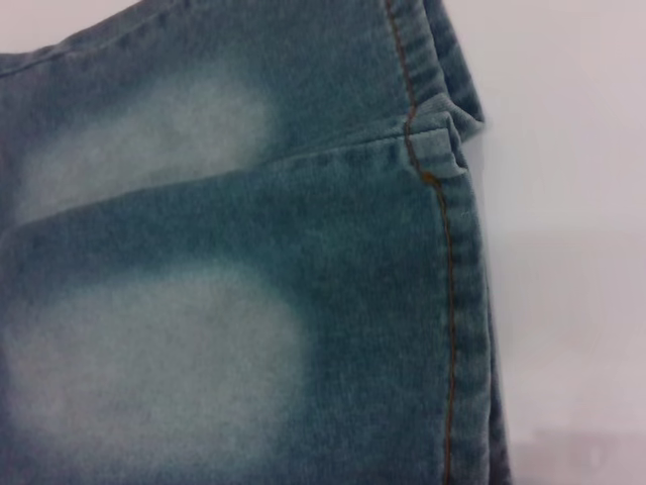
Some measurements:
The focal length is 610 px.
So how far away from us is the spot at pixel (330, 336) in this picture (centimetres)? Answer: Around 25.5 cm.
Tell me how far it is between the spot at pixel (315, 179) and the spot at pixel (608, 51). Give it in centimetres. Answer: Around 12.4 cm.
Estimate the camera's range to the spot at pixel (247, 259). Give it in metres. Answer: Around 0.277 m.
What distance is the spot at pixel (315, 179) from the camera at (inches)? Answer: Around 10.1 in.
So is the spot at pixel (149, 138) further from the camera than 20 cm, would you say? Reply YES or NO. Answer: YES.
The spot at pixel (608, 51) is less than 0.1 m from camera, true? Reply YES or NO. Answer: NO.
